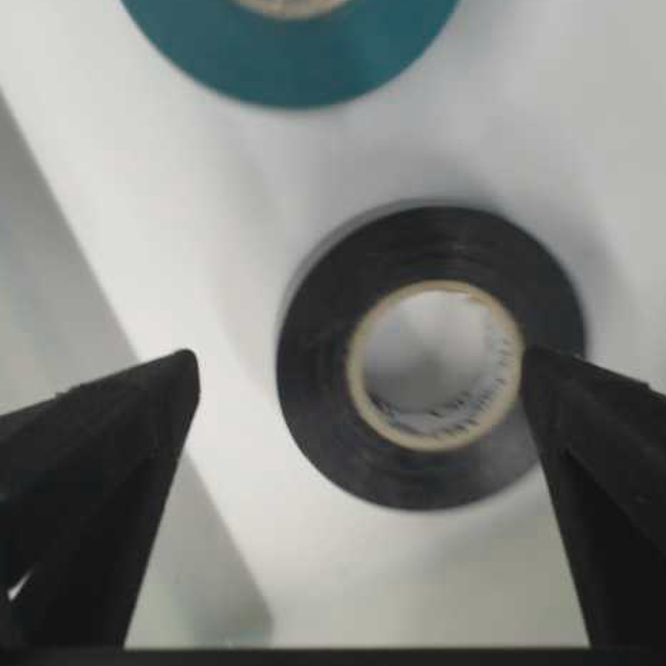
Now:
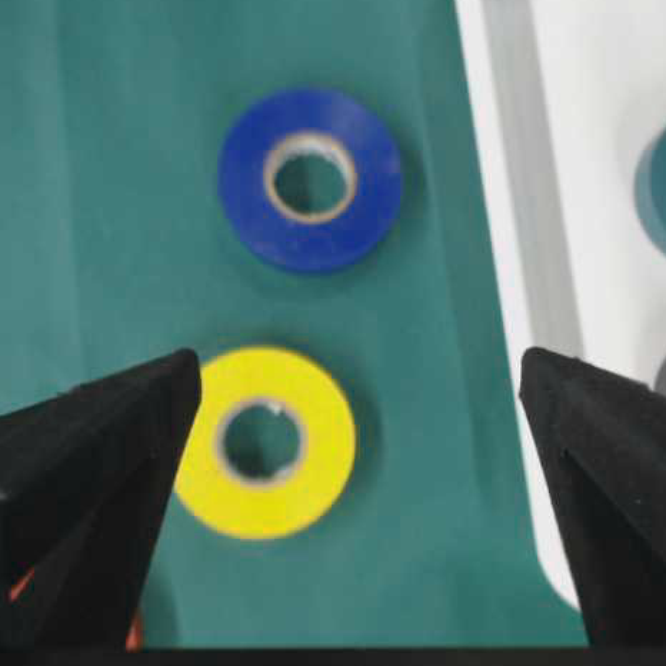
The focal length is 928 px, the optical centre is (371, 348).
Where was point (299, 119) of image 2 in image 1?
out of view
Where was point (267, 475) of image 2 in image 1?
out of view
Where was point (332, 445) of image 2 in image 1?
out of view
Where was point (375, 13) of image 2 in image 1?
out of view
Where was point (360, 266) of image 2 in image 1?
out of view
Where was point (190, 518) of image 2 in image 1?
out of view
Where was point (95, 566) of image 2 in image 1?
on the gripper
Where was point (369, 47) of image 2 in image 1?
out of view
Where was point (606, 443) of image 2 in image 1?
on the gripper
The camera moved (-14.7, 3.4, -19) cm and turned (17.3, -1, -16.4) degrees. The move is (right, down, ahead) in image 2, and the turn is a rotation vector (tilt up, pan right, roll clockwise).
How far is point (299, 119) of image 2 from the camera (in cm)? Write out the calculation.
In image 1: out of view, so can't triangulate
Depth ~ 36.7 cm
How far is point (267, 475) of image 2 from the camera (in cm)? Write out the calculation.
In image 1: out of view, so can't triangulate
Depth ~ 37.3 cm
